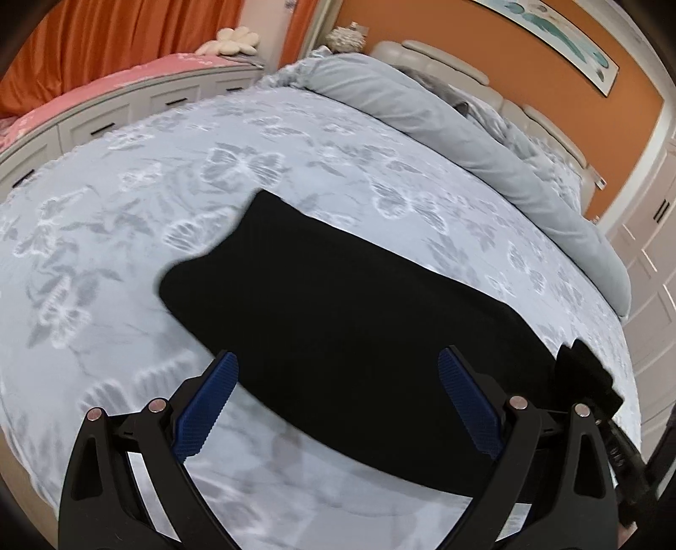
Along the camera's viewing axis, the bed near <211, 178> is 12.0 inches out.
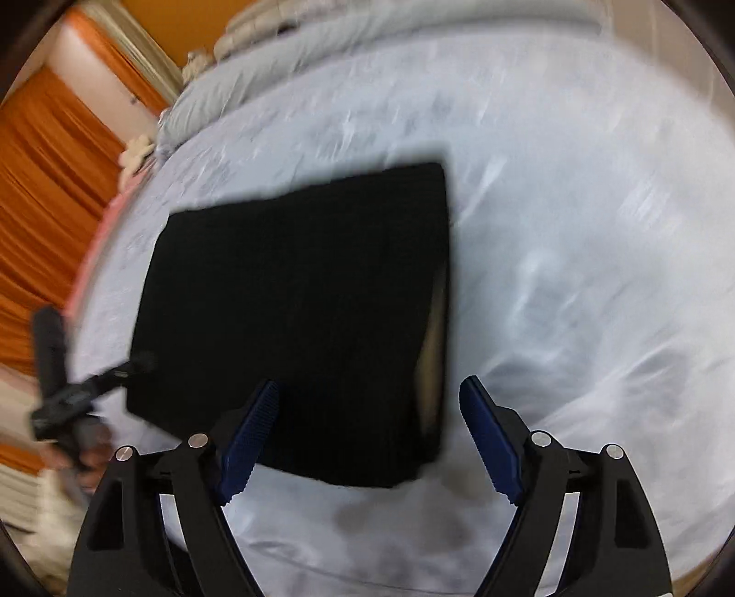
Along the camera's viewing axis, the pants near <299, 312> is 6.4 inches out.
